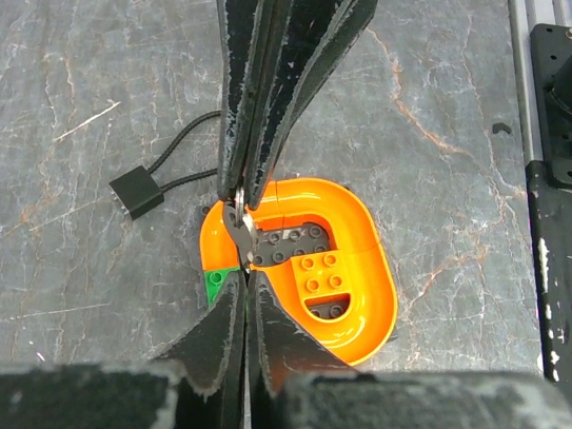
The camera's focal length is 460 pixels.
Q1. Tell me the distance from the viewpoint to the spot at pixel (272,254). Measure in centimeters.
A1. 33.8 cm.

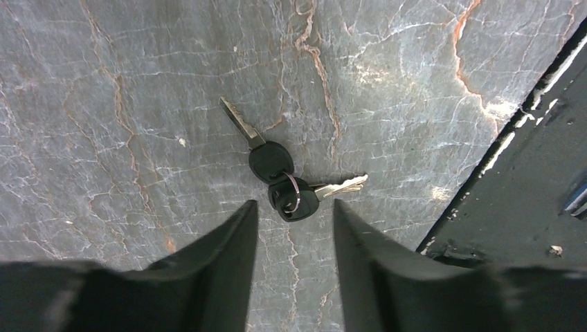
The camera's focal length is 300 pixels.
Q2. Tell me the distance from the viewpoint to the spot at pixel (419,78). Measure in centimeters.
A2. 13.9 cm.

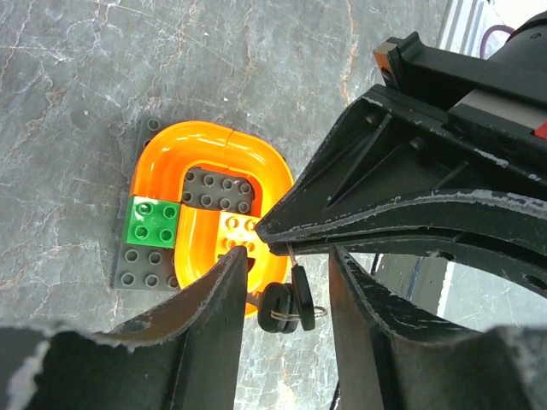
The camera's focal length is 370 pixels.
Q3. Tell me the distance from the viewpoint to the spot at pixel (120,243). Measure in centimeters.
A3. 25.8 cm.

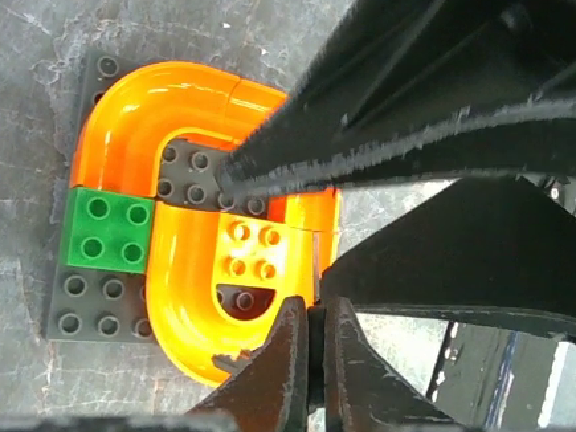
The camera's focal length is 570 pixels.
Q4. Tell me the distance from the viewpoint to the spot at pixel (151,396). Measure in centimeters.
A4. 27.1 cm.

